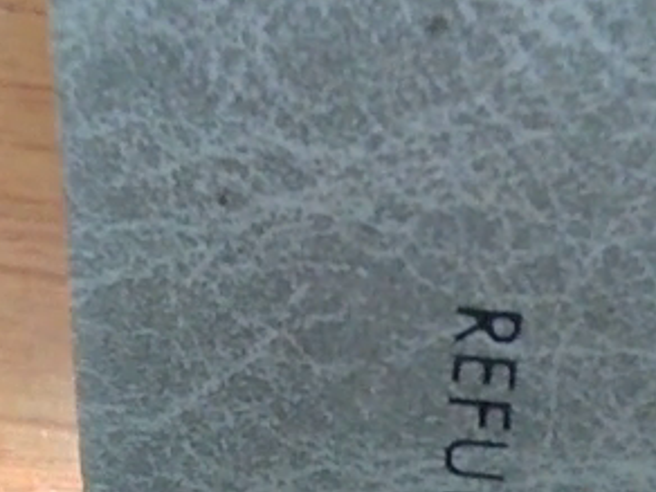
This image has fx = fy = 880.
From the lens, the spot at (x=183, y=322) is about 6.2 cm away.
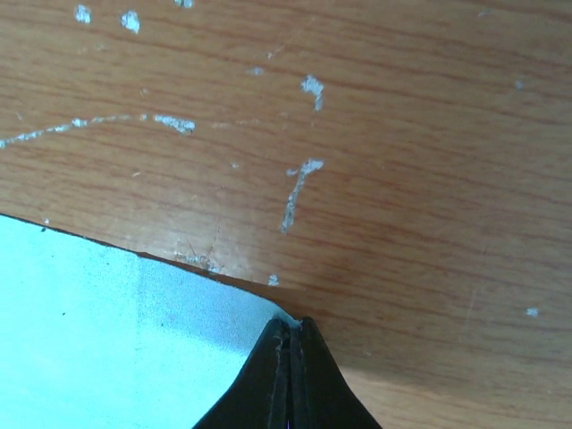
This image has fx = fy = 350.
From the lens, the spot at (x=68, y=76) is about 8.7 cm away.
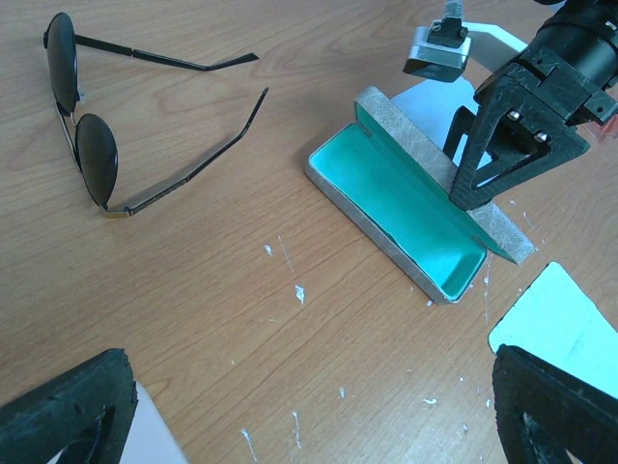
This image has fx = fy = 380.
From the lens, the spot at (x=98, y=337) is about 21.4 cm away.
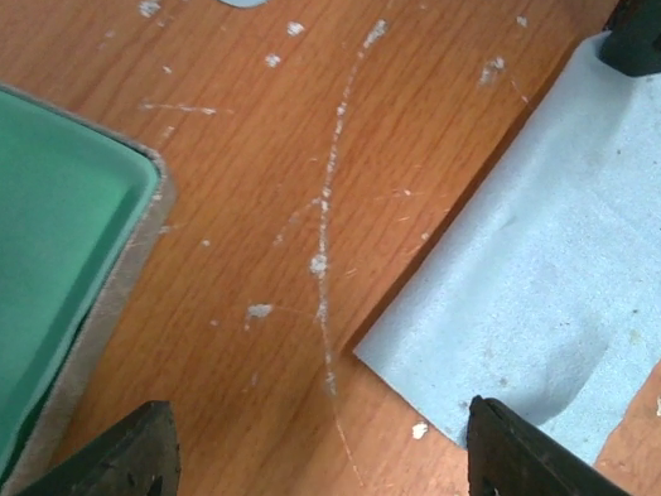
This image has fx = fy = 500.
From the lens, the spot at (x=221, y=345) is about 13.6 cm away.
